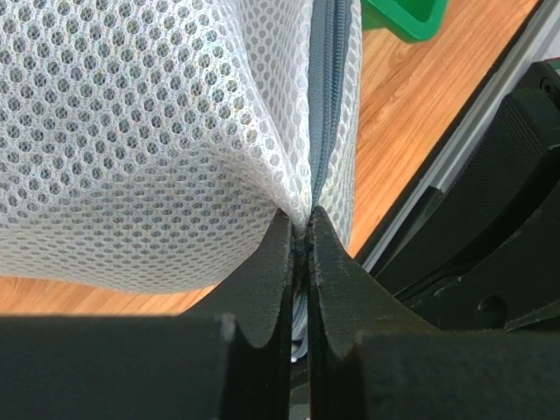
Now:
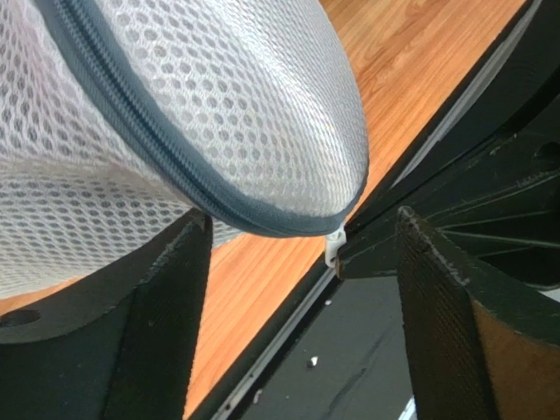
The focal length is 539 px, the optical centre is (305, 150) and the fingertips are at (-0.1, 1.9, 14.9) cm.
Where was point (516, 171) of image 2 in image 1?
[460, 322]
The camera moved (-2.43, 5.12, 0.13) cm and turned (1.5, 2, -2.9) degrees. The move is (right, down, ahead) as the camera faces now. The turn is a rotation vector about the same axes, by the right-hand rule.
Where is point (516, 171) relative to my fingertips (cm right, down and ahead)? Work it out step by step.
Same point in image 1: (460, 322)
Lens distortion: small
Corrected for the turn = (460, 322) rotated by (-1.5, -2, 2.9) degrees = (432, 343)
Parallax in y = 343 - 171 = 172 px
Pixels from centre = 343 - 150 = 193 px
Depth = (focal length · move down - pixels from centre · move ahead) / parallax = (539 · 5.12 - 193 · 0.13) / 172 = (2759.68 - 25.09) / 172 = 2734.59 / 172 = 15.9 cm
Right of the camera = (x - centre x) · depth / focal length = (516 - 305) · 15.9 / 539 = 6.2 cm
Down from the camera = (y - centre y) · depth / focal length = (171 - 150) · 15.9 / 539 = 0.6 cm
From the fingertips = (right, down, depth) - fingertips = (6.2, 0.6, 15.9) - (-0.1, 1.9, 14.9) = (6.3, -1.3, 1.0) cm
Between the fingers? no
